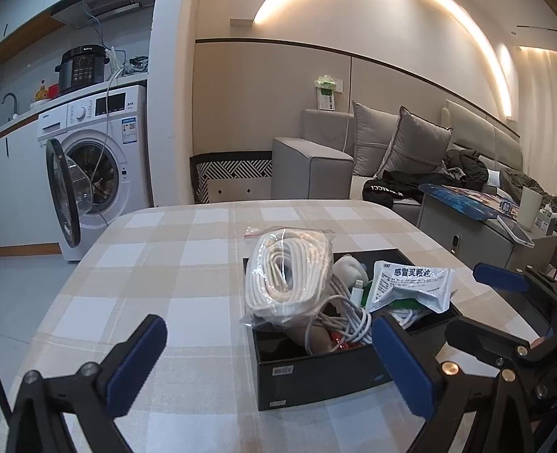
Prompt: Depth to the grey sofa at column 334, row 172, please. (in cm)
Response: 88.0

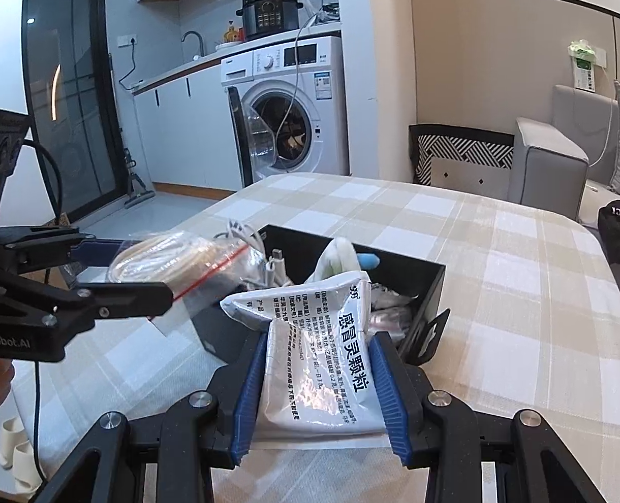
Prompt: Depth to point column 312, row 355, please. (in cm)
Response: 11.7

